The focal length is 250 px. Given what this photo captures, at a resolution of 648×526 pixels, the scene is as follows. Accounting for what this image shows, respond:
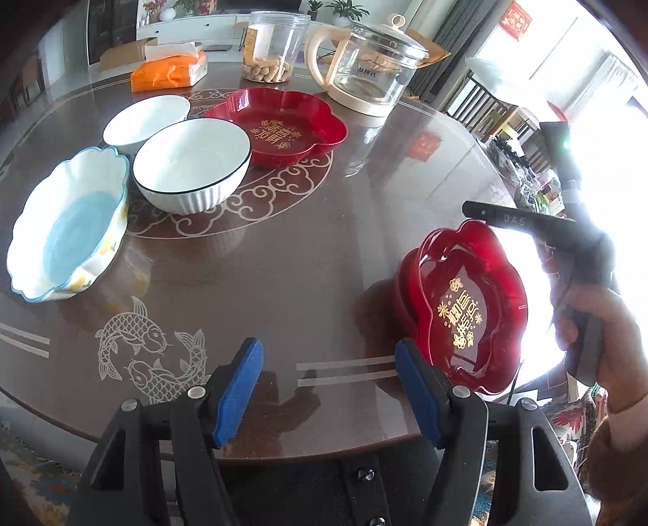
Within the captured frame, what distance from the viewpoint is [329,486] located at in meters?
0.172

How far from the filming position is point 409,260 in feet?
0.681

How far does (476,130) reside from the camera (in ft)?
5.192

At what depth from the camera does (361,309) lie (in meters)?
0.230

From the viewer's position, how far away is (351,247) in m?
0.255

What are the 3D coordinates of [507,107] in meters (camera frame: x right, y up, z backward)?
(1.368, 1.302, -1.176)

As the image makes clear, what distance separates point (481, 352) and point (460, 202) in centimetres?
25.7

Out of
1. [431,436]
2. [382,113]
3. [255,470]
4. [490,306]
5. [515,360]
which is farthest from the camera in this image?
[382,113]

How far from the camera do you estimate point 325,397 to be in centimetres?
18.8

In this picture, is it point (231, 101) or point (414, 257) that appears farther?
point (231, 101)

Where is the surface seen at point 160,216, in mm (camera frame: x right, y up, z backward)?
(-169, 63, -206)

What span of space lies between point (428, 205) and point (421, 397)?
0.312 meters

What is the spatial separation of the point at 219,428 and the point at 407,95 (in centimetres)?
255.6

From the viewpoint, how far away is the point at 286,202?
25.6 cm

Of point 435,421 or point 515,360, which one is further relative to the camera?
point 515,360

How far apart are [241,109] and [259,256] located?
0.775ft

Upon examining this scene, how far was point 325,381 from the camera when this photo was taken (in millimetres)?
194

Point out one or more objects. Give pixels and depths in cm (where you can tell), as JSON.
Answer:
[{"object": "scalloped blue-bottomed bowl", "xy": [69, 223]}, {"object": "orange tissue pack", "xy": [170, 71]}, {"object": "ribbed white bowl", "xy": [190, 162], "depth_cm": 20.6}, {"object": "glass kettle", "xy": [373, 69]}, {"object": "red flower-shaped plate", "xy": [466, 308], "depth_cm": 24.5}, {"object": "small white bowl", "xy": [146, 121], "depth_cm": 20.6}]
